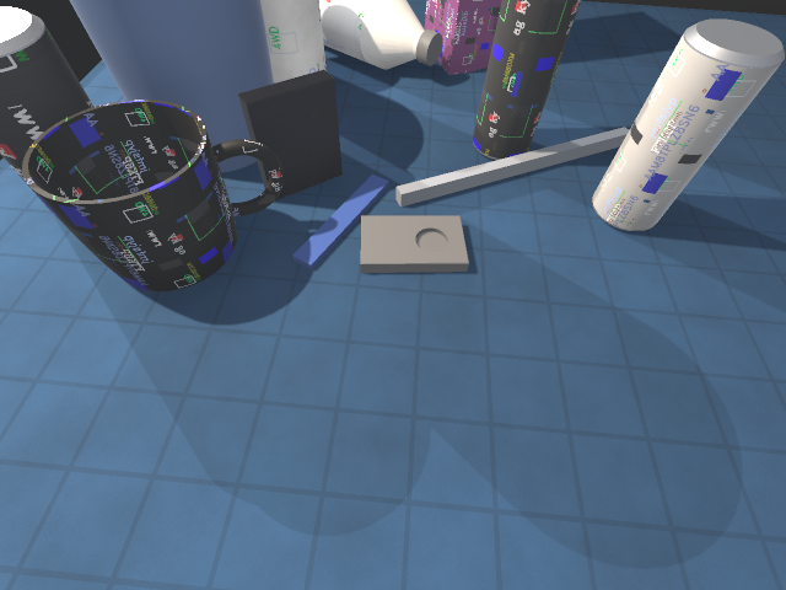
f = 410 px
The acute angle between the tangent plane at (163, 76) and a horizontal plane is 88 degrees.
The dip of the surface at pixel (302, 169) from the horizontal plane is 90 degrees.
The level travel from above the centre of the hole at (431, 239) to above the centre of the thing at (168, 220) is 19 cm.
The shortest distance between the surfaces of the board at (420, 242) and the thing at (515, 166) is 2 cm.
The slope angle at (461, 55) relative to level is 90 degrees.
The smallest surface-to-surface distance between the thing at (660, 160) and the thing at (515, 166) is 4 cm.
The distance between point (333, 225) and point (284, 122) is 8 cm.
